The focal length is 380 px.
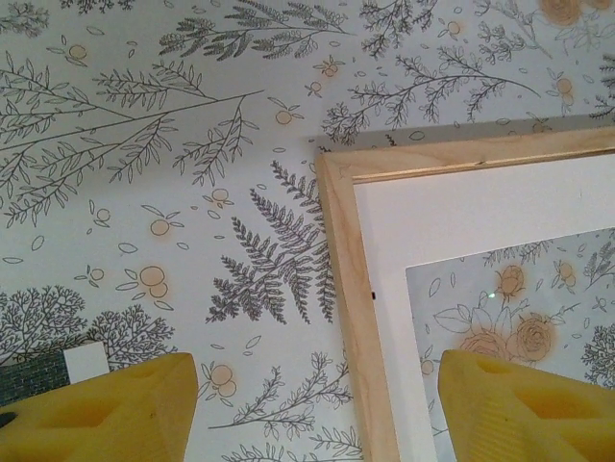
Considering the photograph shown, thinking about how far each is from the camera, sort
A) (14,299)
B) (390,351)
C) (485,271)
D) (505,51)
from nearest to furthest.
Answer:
(14,299) < (390,351) < (485,271) < (505,51)

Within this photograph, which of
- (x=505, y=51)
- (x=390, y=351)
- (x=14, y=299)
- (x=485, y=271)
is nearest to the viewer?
(x=14, y=299)

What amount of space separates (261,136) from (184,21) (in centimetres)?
7.4

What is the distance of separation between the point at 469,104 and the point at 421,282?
121 mm

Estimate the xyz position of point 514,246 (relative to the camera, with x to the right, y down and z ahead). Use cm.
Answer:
(13.0, 1.0, 23.8)

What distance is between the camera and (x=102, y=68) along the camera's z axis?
0.614 ft

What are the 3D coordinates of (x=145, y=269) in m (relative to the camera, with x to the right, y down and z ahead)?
(-0.081, 0.019, 0.182)

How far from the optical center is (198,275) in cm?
18.8

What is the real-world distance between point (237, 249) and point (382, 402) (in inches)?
4.32

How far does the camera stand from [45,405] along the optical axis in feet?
0.217

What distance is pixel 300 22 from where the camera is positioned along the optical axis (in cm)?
21.7

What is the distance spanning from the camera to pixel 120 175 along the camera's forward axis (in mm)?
184

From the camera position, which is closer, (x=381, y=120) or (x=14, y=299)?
(x=14, y=299)

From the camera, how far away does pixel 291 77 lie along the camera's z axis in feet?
0.696

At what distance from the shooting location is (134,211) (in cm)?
18.4

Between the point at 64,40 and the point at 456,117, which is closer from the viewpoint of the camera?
the point at 64,40

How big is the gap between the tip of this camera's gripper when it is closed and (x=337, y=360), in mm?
114

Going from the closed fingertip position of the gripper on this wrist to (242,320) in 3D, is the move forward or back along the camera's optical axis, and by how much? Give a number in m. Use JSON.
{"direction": "forward", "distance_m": 0.098}

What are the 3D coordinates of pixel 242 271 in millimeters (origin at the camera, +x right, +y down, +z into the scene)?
(-35, 21, 194)

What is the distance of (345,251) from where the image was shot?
0.651 feet

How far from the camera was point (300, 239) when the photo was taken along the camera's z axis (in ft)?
0.667

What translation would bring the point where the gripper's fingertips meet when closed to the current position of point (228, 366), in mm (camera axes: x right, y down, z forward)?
(-43, 33, 93)

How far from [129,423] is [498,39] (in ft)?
0.975

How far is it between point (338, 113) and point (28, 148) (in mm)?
158

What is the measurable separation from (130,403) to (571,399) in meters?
0.080

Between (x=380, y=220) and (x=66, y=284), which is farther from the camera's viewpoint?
(x=380, y=220)

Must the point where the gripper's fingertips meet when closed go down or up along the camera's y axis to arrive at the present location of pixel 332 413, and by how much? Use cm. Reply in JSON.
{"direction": "down", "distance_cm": 6.2}
